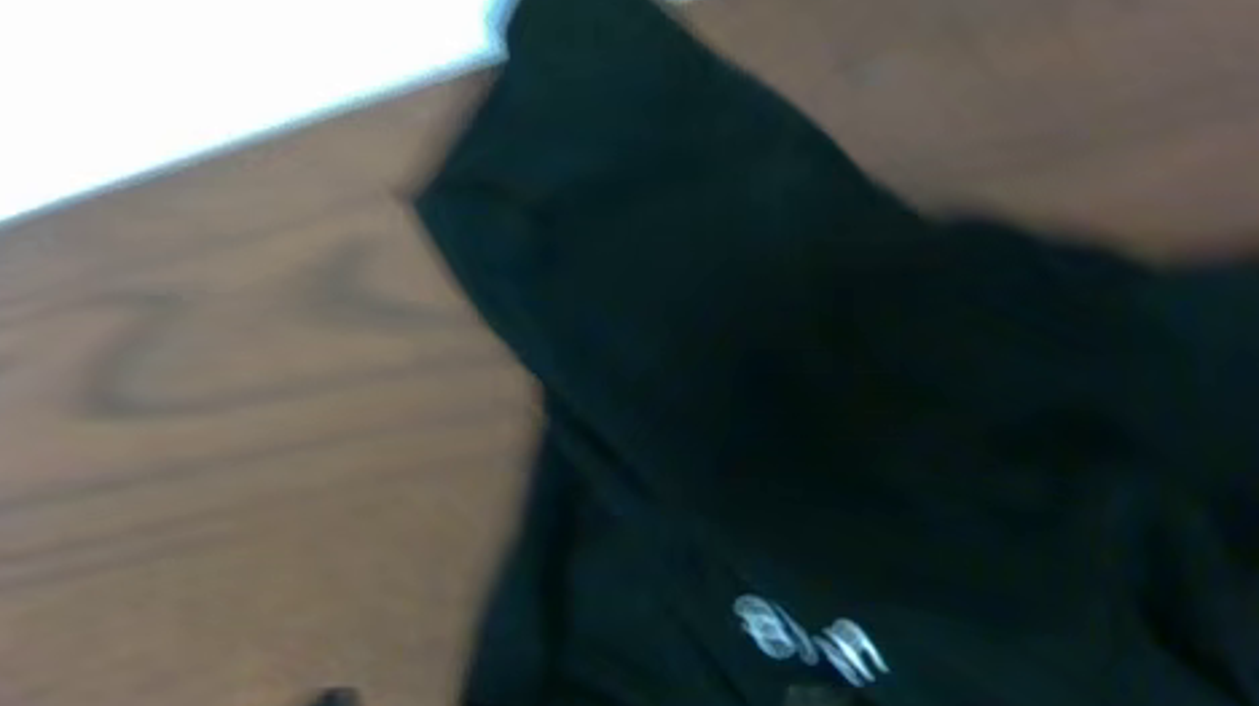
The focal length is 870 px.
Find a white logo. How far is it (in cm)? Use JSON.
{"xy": [779, 637], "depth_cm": 21.9}
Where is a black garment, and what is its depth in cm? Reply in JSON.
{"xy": [983, 476], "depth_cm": 22.2}
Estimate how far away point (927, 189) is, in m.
0.263
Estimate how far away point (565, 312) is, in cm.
26.1
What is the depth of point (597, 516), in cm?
24.9
